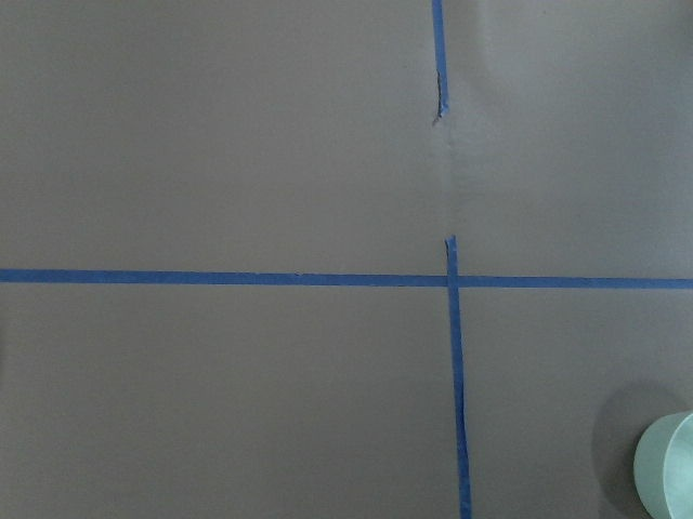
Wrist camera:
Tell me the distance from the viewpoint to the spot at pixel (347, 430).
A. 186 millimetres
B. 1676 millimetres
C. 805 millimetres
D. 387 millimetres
D
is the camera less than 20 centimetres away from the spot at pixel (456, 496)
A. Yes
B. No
B
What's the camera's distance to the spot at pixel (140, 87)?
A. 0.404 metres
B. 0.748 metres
A
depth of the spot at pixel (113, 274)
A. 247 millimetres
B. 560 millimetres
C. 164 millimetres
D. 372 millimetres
D
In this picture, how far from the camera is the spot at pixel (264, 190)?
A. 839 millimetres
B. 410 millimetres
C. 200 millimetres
B
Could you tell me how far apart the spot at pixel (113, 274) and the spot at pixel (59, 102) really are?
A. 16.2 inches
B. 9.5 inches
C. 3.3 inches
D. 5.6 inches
D
